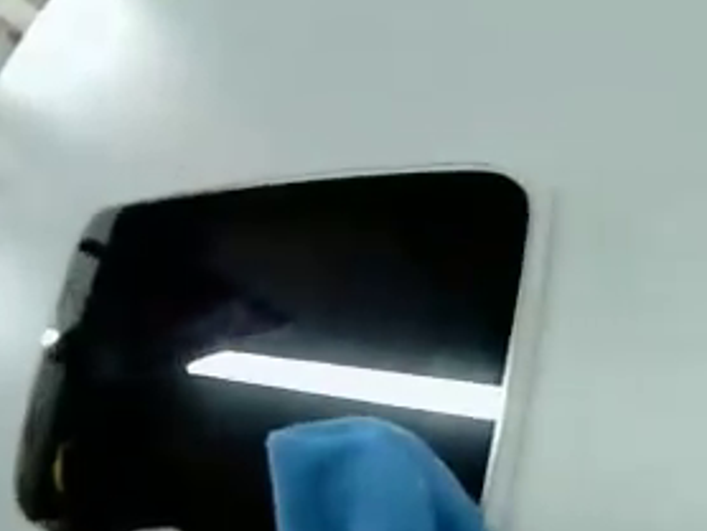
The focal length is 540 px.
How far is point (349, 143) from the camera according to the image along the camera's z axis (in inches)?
7.99

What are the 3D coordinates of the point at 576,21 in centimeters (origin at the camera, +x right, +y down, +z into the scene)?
(8.3, -10.0, 18.2)

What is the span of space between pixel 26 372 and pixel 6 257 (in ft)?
0.394

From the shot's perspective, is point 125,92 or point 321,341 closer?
point 321,341

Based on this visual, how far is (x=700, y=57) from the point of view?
15.2 centimetres

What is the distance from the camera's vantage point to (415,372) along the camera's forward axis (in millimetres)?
145

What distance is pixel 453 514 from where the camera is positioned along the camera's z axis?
0.106m

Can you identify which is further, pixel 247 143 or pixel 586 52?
pixel 247 143

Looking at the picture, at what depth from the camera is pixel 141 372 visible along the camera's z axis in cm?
19.9

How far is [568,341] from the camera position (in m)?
0.134

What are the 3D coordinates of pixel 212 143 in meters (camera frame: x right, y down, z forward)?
(-0.066, -0.060, 0.248)

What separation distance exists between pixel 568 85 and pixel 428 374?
112mm

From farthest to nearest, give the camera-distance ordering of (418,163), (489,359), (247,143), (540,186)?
(247,143) > (418,163) > (540,186) > (489,359)

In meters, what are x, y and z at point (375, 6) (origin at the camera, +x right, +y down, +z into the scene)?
(0.009, -0.127, 0.239)

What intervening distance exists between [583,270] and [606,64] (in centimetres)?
8.3

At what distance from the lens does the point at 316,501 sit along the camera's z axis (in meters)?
0.113

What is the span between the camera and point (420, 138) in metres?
0.188

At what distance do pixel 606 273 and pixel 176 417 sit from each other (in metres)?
0.150

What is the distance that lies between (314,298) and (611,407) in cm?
9.6

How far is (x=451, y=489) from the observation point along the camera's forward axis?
0.111m

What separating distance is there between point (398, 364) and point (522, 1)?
0.527ft

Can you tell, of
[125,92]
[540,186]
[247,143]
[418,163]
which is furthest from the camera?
[125,92]

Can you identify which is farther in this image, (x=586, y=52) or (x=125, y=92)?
(x=125, y=92)
